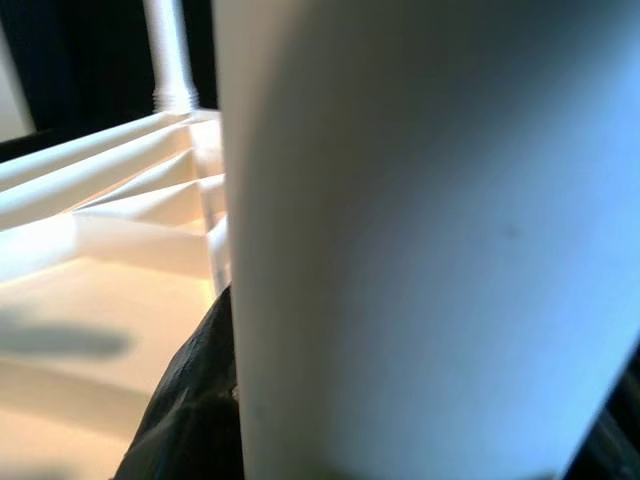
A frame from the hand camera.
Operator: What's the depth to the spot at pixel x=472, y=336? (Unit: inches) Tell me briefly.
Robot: That's 2.5 in.
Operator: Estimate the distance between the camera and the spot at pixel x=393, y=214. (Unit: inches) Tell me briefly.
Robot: I'd estimate 2.3 in.
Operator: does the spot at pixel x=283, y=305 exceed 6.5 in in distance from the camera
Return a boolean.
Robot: false
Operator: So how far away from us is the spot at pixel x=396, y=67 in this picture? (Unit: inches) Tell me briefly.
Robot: I'd estimate 2.1 in.
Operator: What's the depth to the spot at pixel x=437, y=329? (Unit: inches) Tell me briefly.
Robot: It's roughly 2.5 in from the lens.
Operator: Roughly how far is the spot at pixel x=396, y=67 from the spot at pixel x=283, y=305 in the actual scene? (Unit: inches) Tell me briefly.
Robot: Roughly 1.6 in.
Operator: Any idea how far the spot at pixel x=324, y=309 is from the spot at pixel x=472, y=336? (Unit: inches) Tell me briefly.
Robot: Best guess: 0.9 in.
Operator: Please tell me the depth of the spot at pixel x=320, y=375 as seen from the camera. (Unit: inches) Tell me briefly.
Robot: The depth is 2.6 in.
